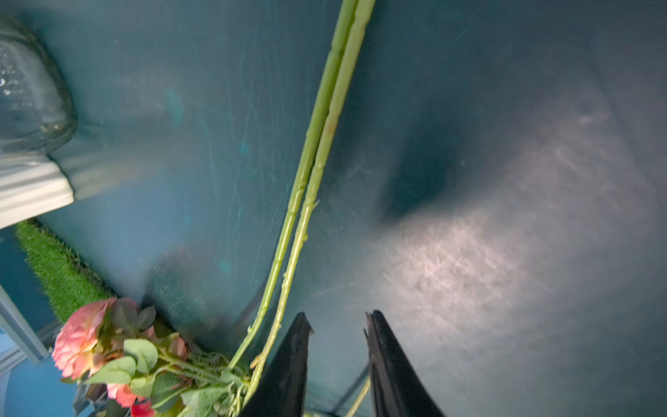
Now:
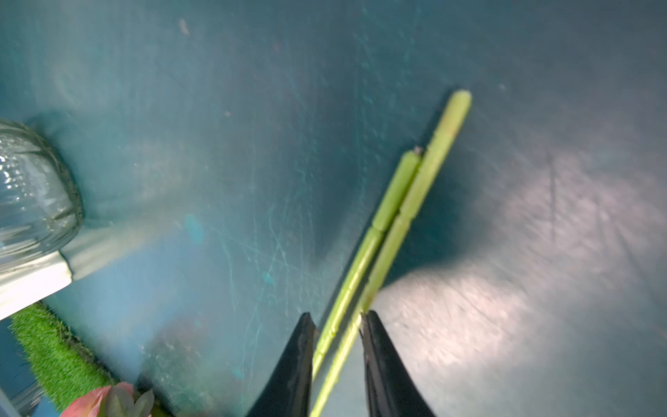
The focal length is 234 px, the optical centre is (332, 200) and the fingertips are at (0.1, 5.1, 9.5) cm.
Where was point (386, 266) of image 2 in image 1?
[344, 89]
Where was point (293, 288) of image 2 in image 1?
[266, 153]
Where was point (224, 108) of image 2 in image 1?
out of view
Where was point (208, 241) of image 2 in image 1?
[188, 118]
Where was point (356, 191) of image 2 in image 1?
[317, 16]
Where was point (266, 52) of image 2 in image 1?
out of view
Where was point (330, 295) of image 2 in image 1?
[299, 153]
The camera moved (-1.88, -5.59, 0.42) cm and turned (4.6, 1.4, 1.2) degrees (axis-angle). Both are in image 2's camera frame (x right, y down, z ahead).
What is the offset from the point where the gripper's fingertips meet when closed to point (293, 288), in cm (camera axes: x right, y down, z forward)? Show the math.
Same point in image 1: (266, 153)
Lens distortion: small, but non-square pixels can throw off triangulation
Depth by eye ≈ 12.3 cm
Right of the camera ≈ -2.0 cm
Down from the camera ≈ 4.3 cm
From the fingertips = (right, down, depth) − fingertips = (-2.0, 4.3, 12.3) − (0.1, 5.1, 9.5) = (-2.1, -0.8, 2.8) cm
Is that point where the fingertips would close? no
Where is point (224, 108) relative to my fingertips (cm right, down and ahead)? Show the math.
Same point in image 1: out of view, so can't triangulate
Depth by eye ≈ 10.3 cm
Right of the camera ≈ -4.7 cm
Down from the camera ≈ -3.7 cm
From the fingertips = (right, down, depth) − fingertips = (-4.7, -3.7, 10.3) − (0.1, 5.1, 9.5) = (-4.8, -8.8, 0.8) cm
Is that point where the fingertips would close? no
